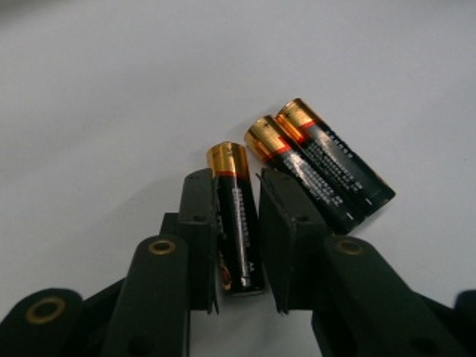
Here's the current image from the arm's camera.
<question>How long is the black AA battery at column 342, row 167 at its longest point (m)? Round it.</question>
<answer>0.05 m.</answer>
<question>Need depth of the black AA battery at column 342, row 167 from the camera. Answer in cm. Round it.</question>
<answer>11 cm.</answer>
